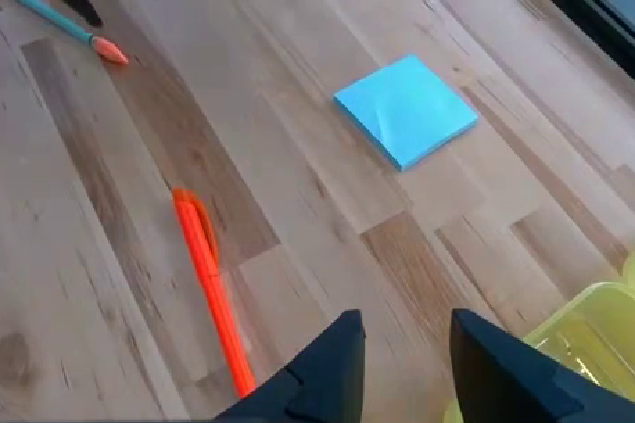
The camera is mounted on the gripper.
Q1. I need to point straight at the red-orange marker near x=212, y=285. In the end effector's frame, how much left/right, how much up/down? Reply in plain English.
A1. In gripper coordinates, pointing the fingers straight at the red-orange marker near x=212, y=285 calls for a shift of 4.0 inches to the left and 2.1 inches down.

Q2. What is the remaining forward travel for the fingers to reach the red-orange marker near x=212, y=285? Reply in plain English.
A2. Measured along the approach axis, the fingertips are short of the red-orange marker near x=212, y=285 by 5.4 inches.

